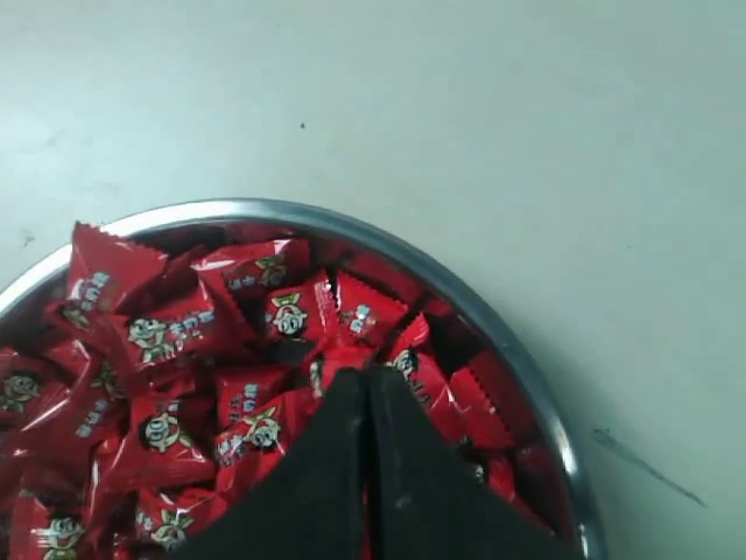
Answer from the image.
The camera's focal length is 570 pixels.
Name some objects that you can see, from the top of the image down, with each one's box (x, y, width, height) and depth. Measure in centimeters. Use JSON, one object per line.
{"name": "round metal bowl", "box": [0, 200, 606, 360], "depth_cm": 19.8}
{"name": "red wrapped candy", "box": [49, 223, 118, 126], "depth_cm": 18.8}
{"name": "red wrapped candy", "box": [192, 239, 118, 63], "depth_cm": 19.7}
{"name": "red wrapped candy", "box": [337, 272, 71, 73], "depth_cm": 20.4}
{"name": "red wrapped candy", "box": [266, 274, 71, 68], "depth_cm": 20.3}
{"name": "red wrapped candy", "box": [108, 282, 132, 112], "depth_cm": 18.7}
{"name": "red wrapped candy", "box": [386, 315, 60, 93], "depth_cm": 19.2}
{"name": "red wrapped candy", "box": [304, 337, 69, 62], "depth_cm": 20.0}
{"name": "red wrapped candy", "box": [20, 343, 108, 137], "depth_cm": 19.5}
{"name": "red wrapped candy", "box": [214, 366, 75, 64], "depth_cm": 20.1}
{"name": "red wrapped candy", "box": [449, 368, 65, 82], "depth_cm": 18.9}
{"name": "red wrapped candy", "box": [214, 390, 98, 111], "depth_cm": 18.5}
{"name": "red wrapped candy", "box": [103, 393, 111, 99], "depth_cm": 18.2}
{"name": "red wrapped candy", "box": [84, 435, 45, 95], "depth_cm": 17.8}
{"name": "red wrapped candy", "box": [135, 488, 91, 63], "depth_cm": 17.9}

